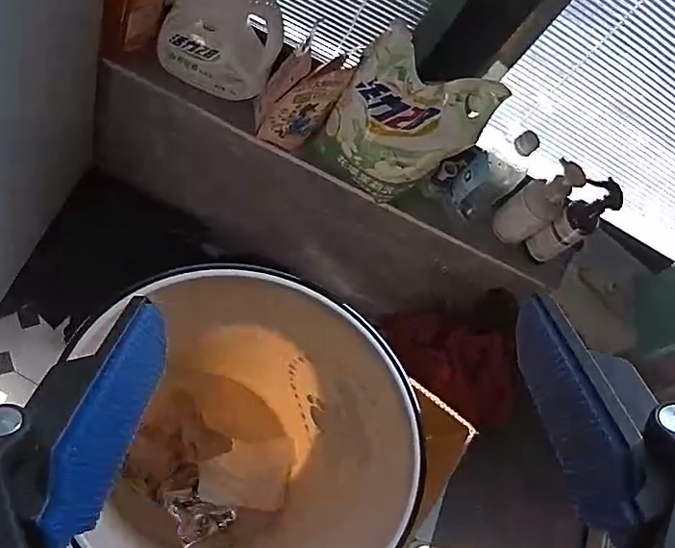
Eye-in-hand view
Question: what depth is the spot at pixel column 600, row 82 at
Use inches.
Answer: 27.5 in.

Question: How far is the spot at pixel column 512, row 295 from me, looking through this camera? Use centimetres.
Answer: 95.3 cm.

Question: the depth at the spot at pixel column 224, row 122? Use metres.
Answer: 0.795 m.

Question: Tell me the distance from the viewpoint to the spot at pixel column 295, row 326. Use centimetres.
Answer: 44.4 cm.

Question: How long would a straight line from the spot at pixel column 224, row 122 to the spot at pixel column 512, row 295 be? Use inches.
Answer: 21.1 in.

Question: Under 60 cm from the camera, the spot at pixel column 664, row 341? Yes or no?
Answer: No.

